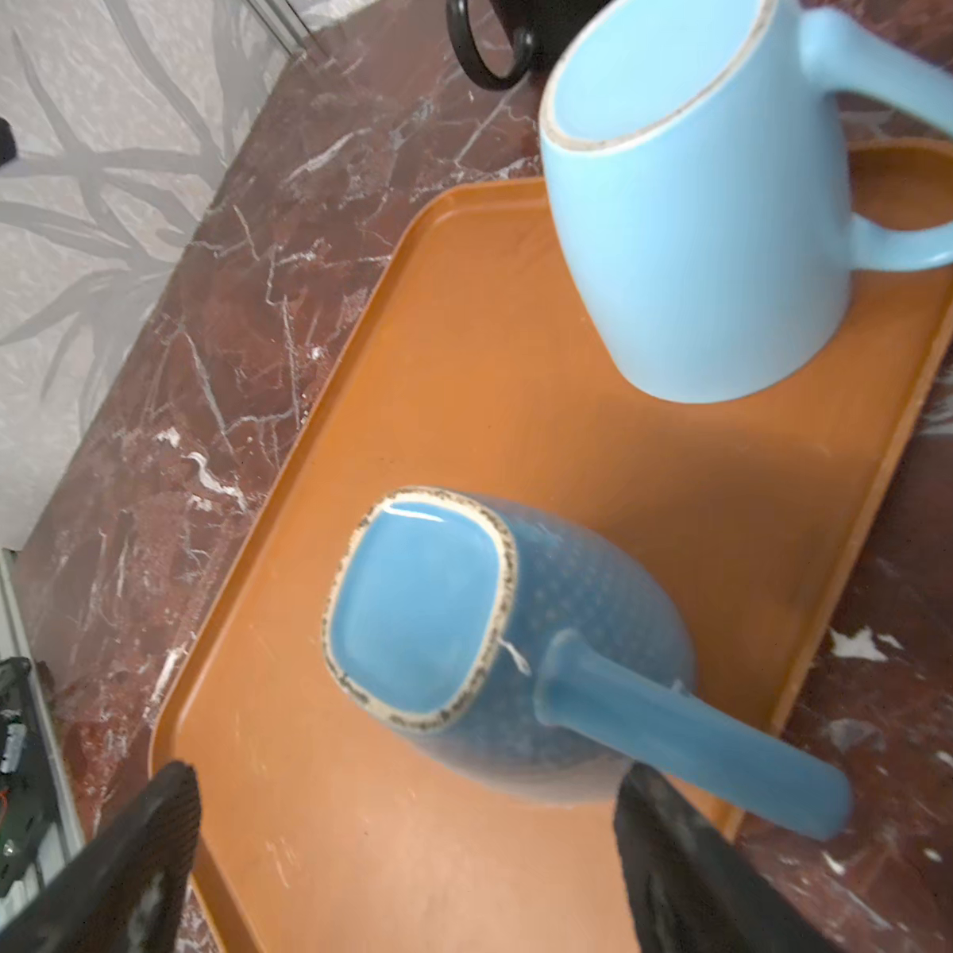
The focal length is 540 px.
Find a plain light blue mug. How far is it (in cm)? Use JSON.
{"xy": [506, 640], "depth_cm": 10.6}
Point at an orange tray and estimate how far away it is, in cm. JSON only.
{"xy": [357, 848], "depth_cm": 22.4}
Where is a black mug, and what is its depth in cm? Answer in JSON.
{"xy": [548, 34], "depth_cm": 31.7}
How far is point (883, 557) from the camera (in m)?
0.16
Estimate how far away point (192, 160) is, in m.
0.69
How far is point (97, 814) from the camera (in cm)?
35.5
